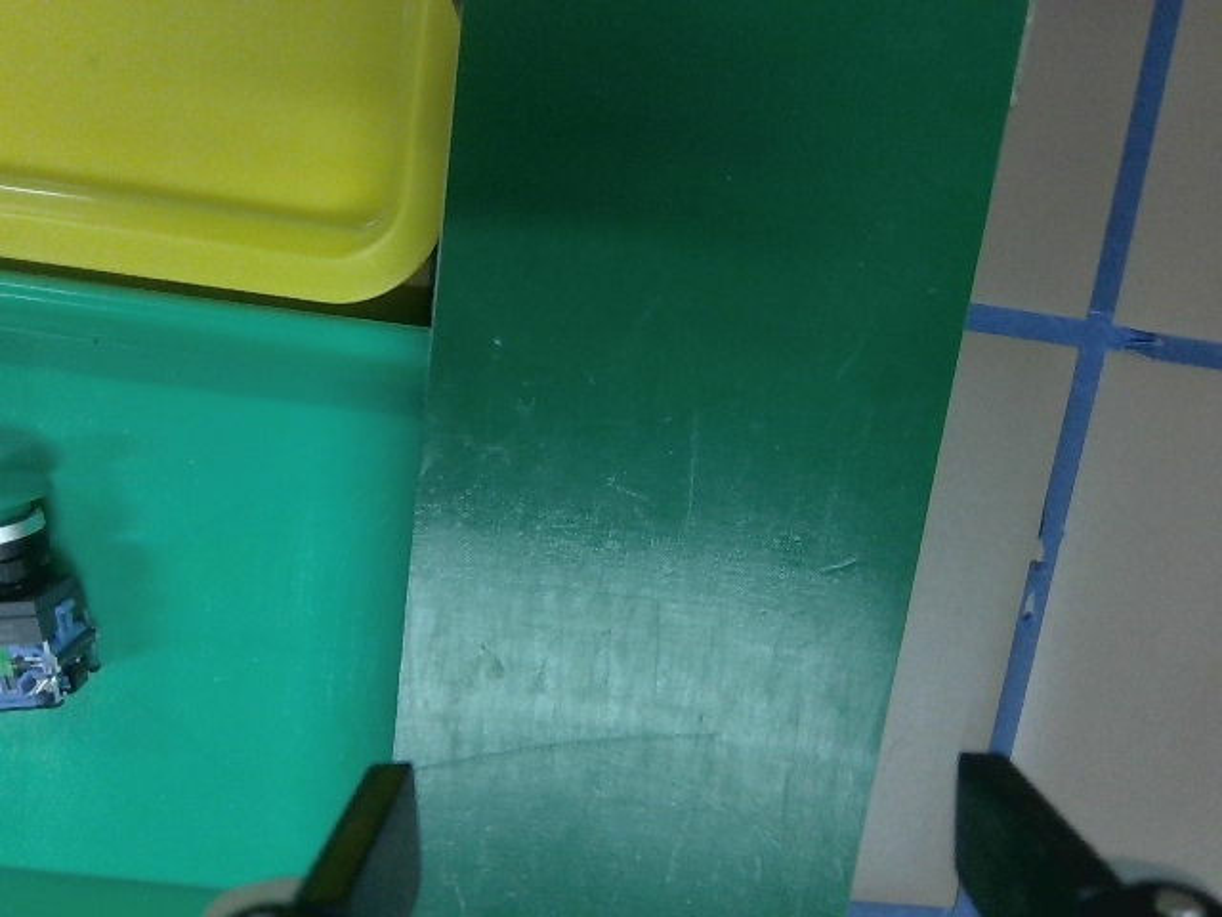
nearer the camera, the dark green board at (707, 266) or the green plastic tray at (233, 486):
The dark green board.
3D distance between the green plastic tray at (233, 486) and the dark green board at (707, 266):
19.0 centimetres.
